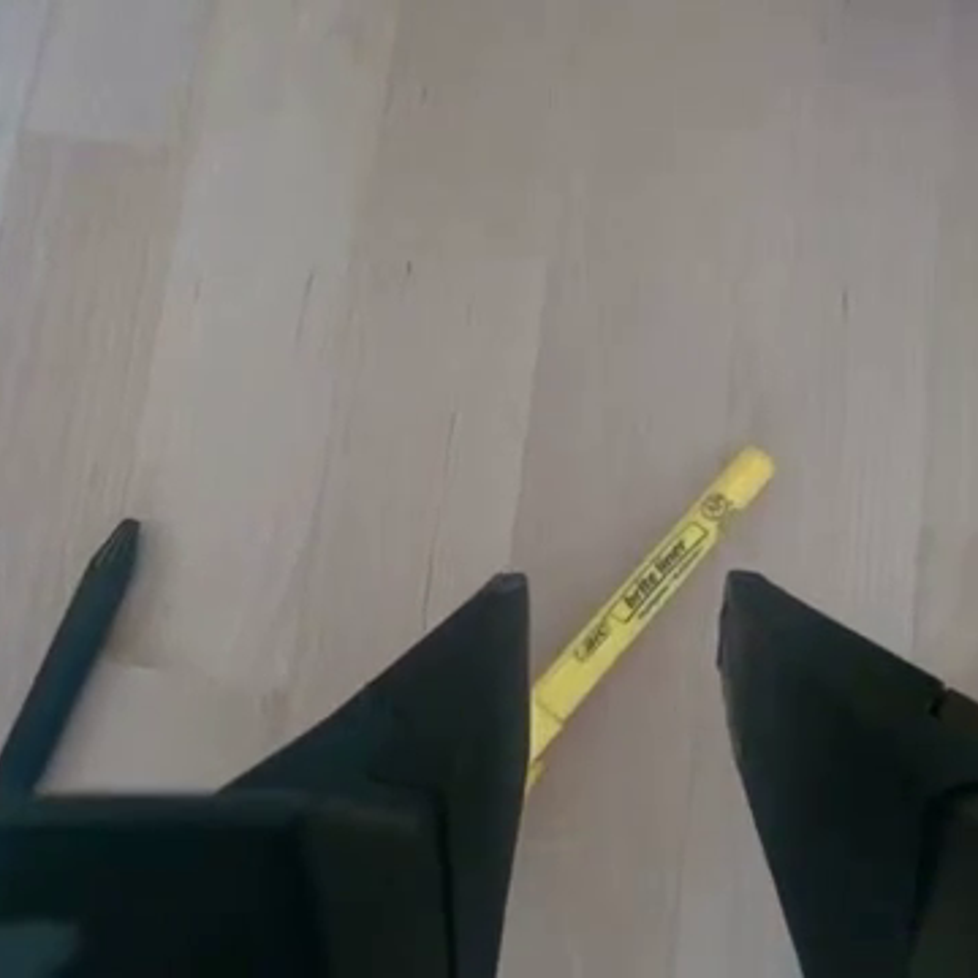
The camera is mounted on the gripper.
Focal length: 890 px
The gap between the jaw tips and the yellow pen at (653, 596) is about 8.9 cm.
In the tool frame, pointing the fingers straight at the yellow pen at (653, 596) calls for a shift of 1.4 cm to the right and 3.6 cm down.
